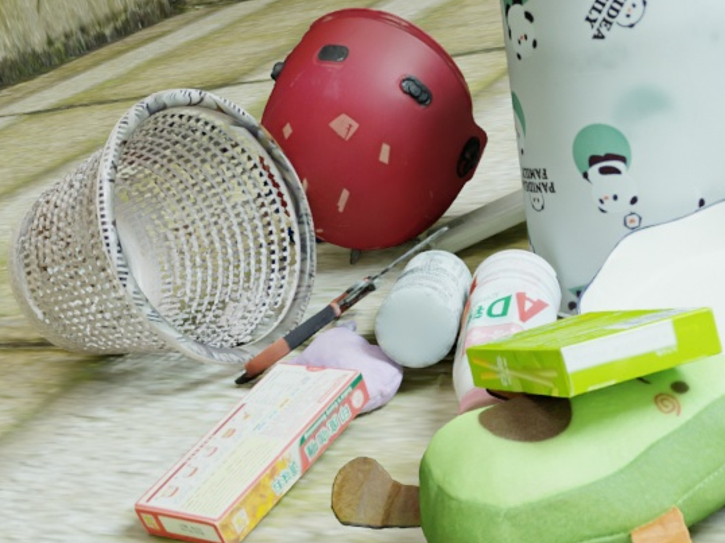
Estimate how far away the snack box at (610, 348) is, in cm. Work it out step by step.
Opposite edges: (474, 383), (713, 314)
Actual size across the view ≈ 13.5 cm
Size in pixels = √((713 - 474)² + (383 - 314)²) = 249 px
Focal length ≈ 1240 px
Distance from the camera = focal length · actual size / size in pixels = 1240 · 13.5 / 249 = 67.2 cm
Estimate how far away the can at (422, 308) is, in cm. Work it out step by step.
Opposite edges: (442, 250), (403, 367)
Actual size across the view ≈ 9.2 cm
Size in pixels = √((442 - 403)² + (367 - 250)²) = 123 px
Distance from the camera = focal length · actual size / size in pixels = 1240 · 9.2 / 123 = 92.7 cm
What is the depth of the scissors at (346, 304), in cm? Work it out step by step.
Opposite edges: (234, 382), (451, 226)
Actual size across the view ≈ 20.5 cm
Size in pixels = √((451 - 234)² + (382 - 226)²) = 267 px
Distance from the camera = focal length · actual size / size in pixels = 1240 · 20.5 / 267 = 95.2 cm
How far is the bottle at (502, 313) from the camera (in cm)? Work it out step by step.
Opposite edges: (519, 250), (474, 408)
Actual size across the view ≈ 11.2 cm
Size in pixels = √((519 - 474)² + (408 - 250)²) = 164 px
Distance from the camera = focal length · actual size / size in pixels = 1240 · 11.2 / 164 = 84.7 cm
